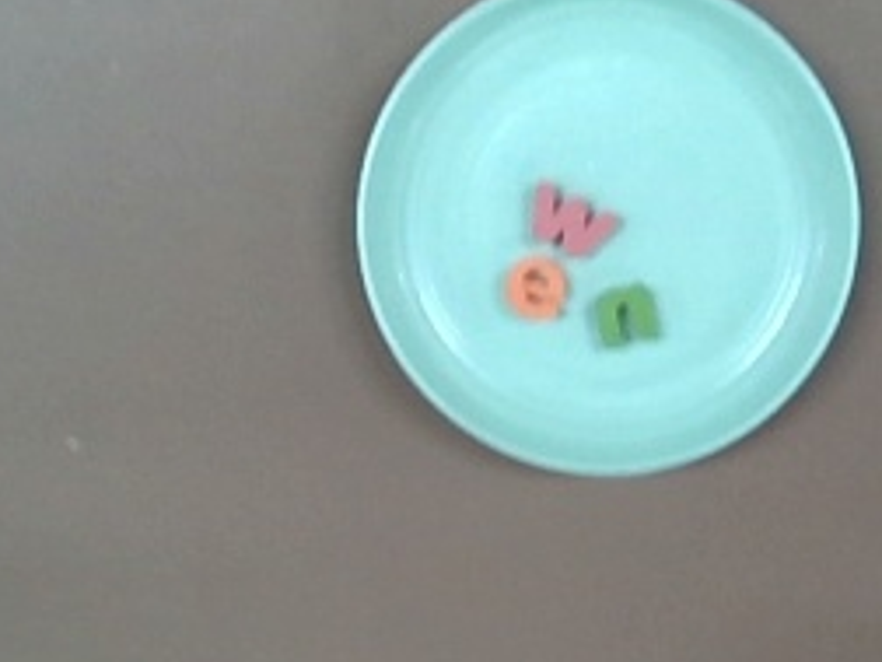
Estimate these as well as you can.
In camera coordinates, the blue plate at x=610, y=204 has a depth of 21.7 inches.
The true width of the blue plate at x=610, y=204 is 7.8 inches.
